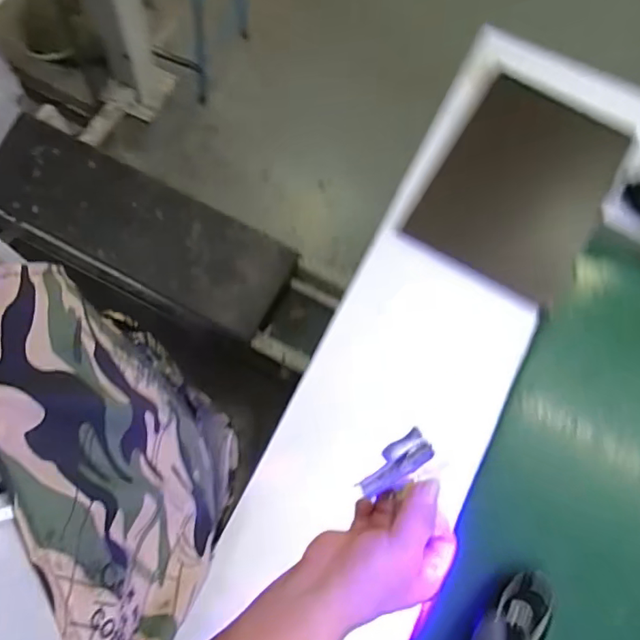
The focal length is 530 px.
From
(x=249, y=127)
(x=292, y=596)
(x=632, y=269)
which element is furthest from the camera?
(x=249, y=127)

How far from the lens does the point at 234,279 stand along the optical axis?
118.9 centimetres

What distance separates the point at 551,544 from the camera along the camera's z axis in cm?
106.0

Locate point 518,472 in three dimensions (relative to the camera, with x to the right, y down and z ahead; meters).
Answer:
(0.398, 0.314, 1.127)

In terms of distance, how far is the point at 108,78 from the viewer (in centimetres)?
176.8

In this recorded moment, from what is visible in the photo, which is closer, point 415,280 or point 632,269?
point 415,280

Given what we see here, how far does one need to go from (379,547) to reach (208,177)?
5.279 ft

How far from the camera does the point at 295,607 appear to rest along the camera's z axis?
0.36 meters

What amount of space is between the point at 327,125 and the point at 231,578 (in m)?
1.64

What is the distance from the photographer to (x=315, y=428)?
721 mm

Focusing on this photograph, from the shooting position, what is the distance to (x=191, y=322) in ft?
4.21

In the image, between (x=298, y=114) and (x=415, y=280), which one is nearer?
(x=415, y=280)

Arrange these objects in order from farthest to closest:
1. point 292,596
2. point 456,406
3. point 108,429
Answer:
1. point 456,406
2. point 292,596
3. point 108,429

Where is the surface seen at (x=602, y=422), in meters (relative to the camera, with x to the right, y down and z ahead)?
(0.540, 0.201, 1.093)

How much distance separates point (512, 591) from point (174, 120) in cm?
168.0

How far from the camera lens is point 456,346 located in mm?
778

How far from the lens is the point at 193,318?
1255 millimetres

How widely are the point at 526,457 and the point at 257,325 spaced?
62.8 centimetres

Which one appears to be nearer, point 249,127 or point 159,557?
point 159,557

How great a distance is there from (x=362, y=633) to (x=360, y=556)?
1.040 ft

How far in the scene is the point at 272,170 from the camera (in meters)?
1.83

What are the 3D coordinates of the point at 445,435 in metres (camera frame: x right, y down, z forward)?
(0.166, 0.157, 0.739)
